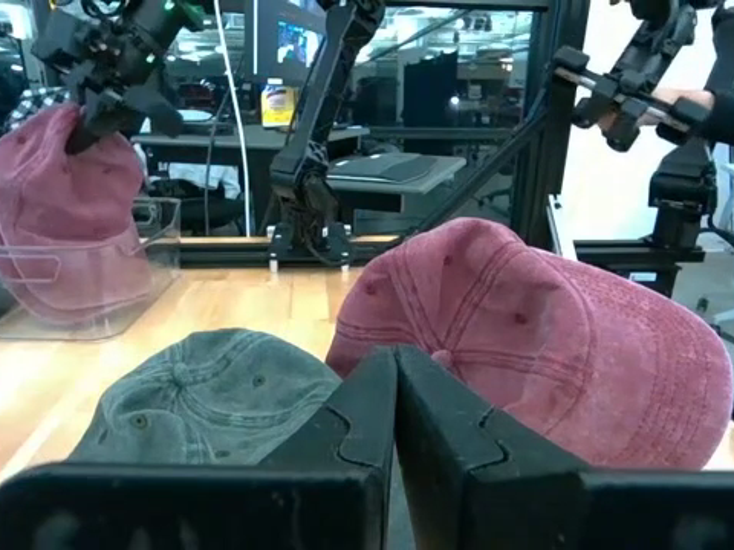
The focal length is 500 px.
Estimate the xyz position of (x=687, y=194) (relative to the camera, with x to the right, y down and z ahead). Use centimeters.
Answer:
(51.8, -13.0, 81.7)

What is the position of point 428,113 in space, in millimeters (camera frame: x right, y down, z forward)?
(445, -1171, 3629)

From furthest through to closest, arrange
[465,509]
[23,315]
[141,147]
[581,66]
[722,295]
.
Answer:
1. [722,295]
2. [141,147]
3. [581,66]
4. [23,315]
5. [465,509]

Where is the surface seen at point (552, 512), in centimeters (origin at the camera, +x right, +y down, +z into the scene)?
(1.5, 1.9, 3.9)

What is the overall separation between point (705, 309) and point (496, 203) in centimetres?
296.6

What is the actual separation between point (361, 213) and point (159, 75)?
64.4cm

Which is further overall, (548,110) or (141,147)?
(141,147)

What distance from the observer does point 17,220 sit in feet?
1.703

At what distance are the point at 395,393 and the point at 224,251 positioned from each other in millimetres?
730

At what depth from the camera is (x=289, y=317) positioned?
59.2 cm

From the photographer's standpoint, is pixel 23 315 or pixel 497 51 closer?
pixel 23 315

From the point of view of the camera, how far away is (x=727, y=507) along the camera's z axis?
0.036m

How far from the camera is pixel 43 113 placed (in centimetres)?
52.2

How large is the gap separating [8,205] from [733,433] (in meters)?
0.717

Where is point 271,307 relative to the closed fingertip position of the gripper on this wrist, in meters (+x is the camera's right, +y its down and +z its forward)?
(-0.126, 0.021, 0.506)

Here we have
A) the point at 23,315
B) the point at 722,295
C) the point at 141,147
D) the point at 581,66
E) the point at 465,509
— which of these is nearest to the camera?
the point at 465,509

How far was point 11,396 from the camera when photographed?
1.364 ft

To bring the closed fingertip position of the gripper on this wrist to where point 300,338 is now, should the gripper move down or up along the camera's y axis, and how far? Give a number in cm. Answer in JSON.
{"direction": "down", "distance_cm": 4.8}

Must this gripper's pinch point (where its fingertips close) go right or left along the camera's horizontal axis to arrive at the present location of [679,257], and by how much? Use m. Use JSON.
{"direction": "right", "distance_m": 0.511}

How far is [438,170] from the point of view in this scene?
129.1 cm

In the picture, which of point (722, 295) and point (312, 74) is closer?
point (312, 74)

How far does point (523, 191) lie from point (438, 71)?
121.71 inches

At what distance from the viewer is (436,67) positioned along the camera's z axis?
3555mm

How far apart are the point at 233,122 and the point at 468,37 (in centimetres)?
280.2

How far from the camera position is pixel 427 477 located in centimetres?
7.5

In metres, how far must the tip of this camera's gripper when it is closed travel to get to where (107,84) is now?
0.551

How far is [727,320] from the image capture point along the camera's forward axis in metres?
2.976
